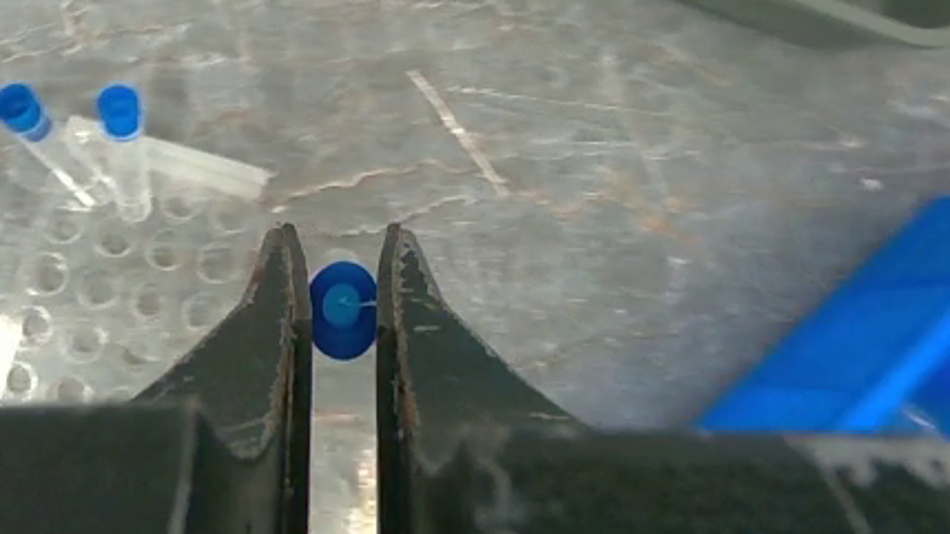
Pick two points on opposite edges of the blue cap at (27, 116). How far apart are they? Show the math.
Actual span ≈ 1.8 cm
Edge pixels: (1, 89), (44, 133)
Span in the image = √((44 − 1)² + (133 − 89)²) = 62 px
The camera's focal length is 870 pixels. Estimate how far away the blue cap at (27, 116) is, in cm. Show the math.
Depth = focal length × actual span ÷ span in the image = 870 × 1.8 ÷ 62 = 25.3 cm
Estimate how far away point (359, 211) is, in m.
0.370
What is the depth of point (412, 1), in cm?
39.8
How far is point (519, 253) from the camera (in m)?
0.385
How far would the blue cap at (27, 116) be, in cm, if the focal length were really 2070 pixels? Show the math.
Depth = focal length × actual span ÷ span in the image = 2070 × 1.8 ÷ 62 = 60.1 cm
